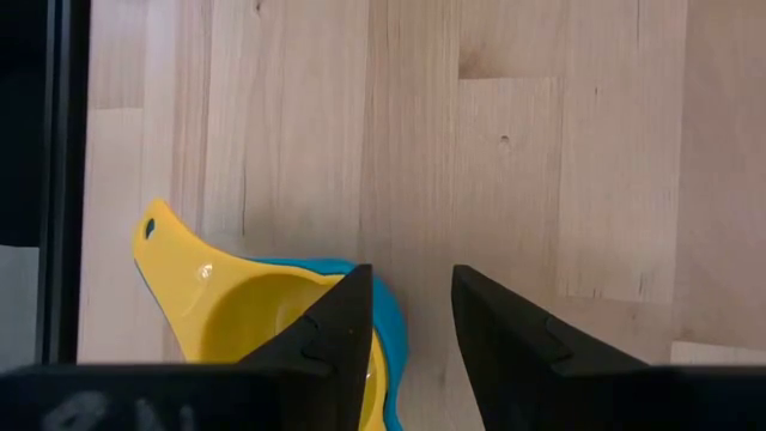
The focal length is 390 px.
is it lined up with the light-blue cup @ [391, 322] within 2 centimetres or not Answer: Nope
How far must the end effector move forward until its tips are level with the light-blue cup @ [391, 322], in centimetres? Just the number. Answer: 4.8
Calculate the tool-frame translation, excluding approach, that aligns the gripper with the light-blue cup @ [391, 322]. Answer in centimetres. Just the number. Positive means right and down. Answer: [-0.7, 4.9]
